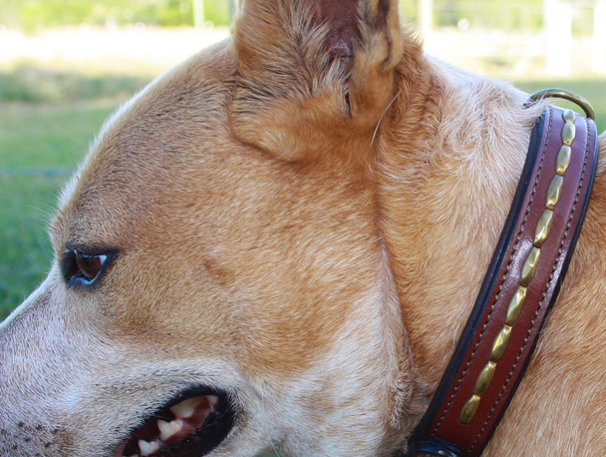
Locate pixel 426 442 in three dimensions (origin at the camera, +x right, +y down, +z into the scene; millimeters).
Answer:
(278, 483, 1543)

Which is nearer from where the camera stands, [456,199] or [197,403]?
[456,199]

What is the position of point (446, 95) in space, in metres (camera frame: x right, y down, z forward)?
(0.36, -0.33, 1.72)

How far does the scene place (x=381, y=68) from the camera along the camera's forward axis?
5.30 feet

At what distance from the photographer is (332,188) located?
168 cm

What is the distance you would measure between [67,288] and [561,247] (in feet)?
4.35

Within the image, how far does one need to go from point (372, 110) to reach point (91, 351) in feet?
3.23

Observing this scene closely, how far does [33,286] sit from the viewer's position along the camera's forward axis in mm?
4572

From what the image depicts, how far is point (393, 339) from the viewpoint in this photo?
5.35 ft

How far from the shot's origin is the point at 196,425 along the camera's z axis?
1.91 m

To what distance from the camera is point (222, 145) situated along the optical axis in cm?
179

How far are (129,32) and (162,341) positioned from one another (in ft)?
83.5

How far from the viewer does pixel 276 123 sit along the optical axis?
1722 mm

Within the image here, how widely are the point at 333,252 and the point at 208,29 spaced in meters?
20.4

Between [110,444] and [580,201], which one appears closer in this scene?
[580,201]

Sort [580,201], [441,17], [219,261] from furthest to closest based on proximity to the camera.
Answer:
1. [441,17]
2. [219,261]
3. [580,201]

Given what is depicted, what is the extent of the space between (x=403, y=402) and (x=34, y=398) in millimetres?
1014

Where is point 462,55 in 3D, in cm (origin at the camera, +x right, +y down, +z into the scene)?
(523, -564, 2260)

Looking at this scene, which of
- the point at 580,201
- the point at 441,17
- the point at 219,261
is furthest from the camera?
the point at 441,17

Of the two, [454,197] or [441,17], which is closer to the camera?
[454,197]

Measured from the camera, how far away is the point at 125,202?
1830 millimetres

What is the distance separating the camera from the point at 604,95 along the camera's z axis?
11.6 metres

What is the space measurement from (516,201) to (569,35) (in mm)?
23001
